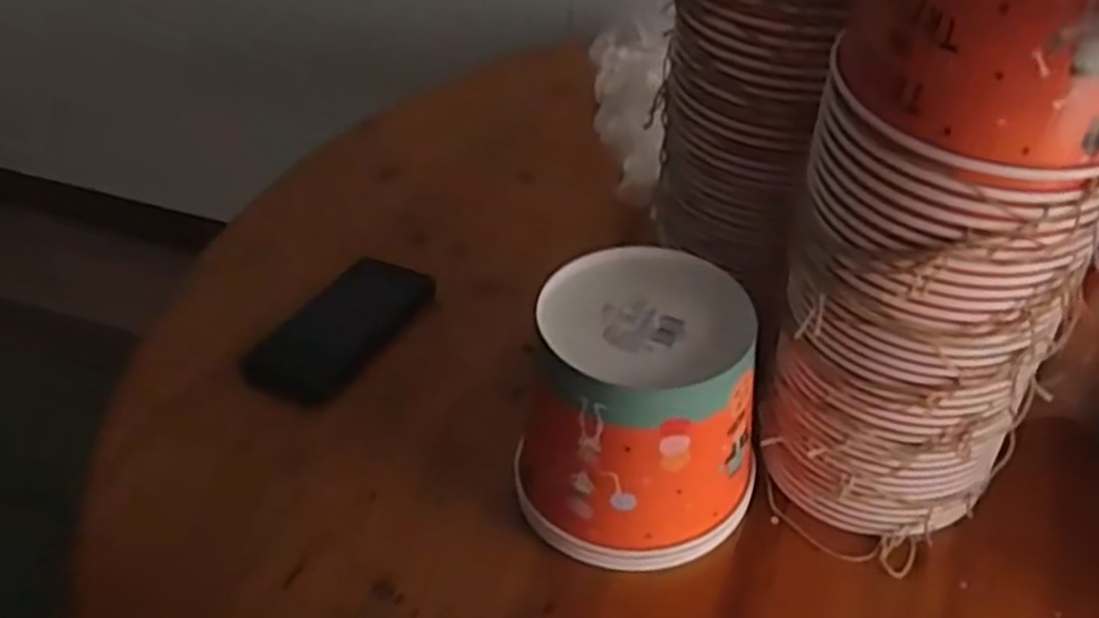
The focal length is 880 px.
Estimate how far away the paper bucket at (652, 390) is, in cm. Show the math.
Edges: (635, 247), (635, 572)
Real span ≈ 20.9 cm
Apparent span = 572 − 247 = 325 px
Distance = focal length × real span ÷ apparent span = 880 × 20.9 ÷ 325 = 56.6 cm
